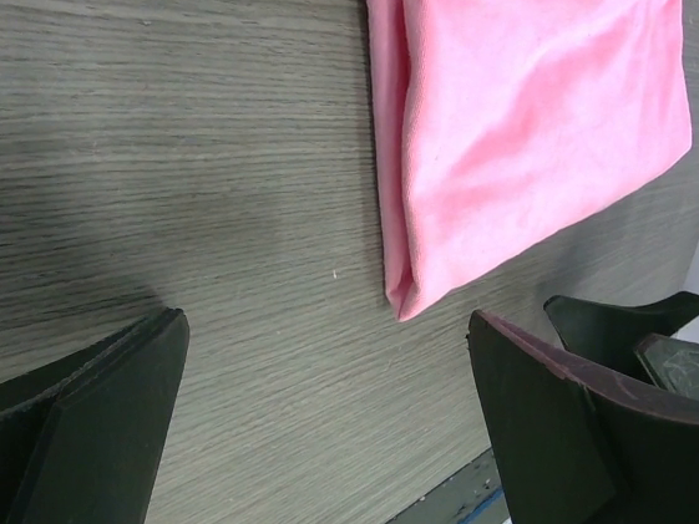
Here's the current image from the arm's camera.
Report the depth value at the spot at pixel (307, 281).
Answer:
19.0 cm
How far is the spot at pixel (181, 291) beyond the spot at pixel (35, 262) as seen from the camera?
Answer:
3.2 cm
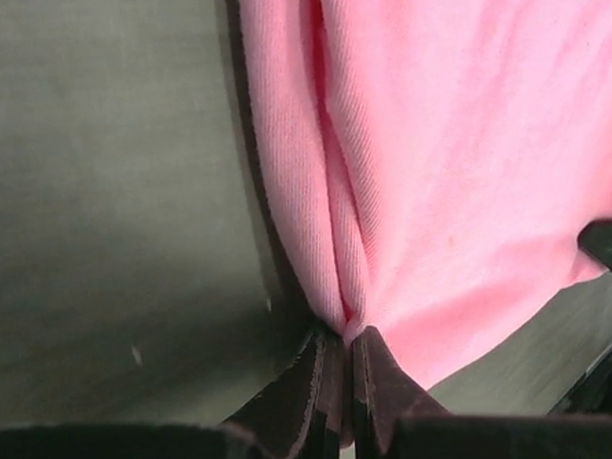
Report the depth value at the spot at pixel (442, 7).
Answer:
13.6 cm
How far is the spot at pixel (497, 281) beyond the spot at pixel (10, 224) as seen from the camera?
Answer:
9.7 cm
